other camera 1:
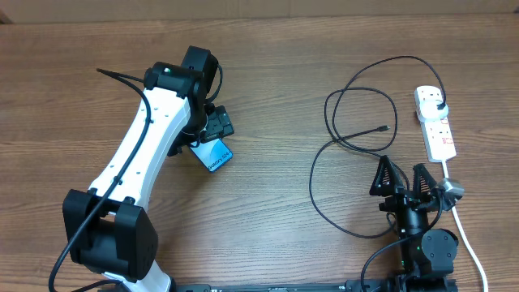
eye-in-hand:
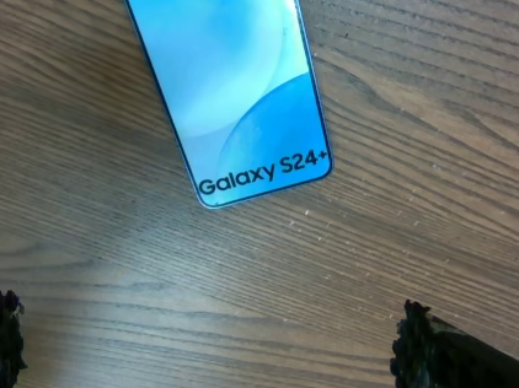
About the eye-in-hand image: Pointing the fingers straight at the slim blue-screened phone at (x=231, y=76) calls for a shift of 9 mm to the right and 35 mm up.
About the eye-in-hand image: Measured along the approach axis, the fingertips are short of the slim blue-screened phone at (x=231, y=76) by 128 mm.
